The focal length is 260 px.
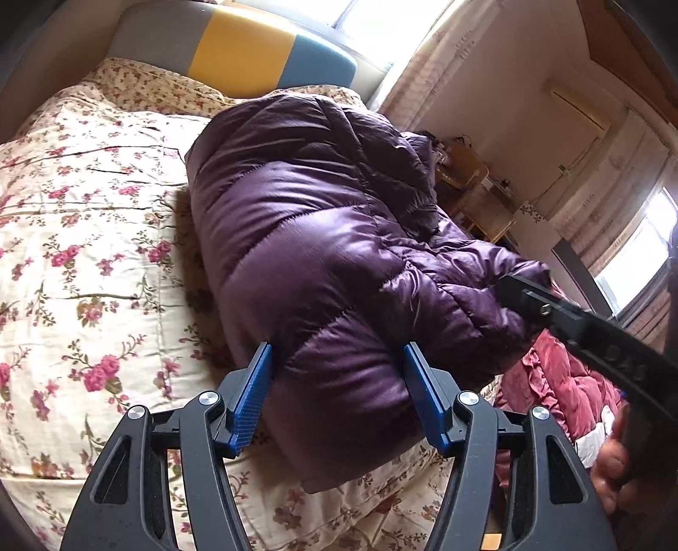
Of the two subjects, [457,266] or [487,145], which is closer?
[457,266]

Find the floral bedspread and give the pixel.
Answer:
[85, 237]

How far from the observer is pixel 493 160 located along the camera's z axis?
2314mm

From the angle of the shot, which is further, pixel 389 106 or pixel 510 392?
pixel 389 106

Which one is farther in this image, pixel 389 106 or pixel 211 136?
pixel 389 106

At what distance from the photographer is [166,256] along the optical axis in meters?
0.197

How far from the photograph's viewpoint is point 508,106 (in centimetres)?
168.9

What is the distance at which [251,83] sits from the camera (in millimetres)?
766

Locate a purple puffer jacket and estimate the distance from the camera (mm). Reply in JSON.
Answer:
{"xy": [305, 221], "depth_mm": 136}

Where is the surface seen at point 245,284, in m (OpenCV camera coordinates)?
(-0.047, 0.000, 0.127)

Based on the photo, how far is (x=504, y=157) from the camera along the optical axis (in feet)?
7.203

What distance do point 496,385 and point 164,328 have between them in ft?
1.444

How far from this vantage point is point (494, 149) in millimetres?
2179

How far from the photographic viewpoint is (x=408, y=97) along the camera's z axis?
1.193 m

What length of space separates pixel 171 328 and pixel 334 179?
0.519ft

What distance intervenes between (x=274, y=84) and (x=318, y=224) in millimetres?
1077

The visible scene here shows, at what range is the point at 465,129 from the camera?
6.077ft

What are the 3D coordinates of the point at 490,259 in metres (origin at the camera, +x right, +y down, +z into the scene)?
(0.096, -0.015, 0.145)

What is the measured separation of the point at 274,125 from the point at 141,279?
0.535 ft
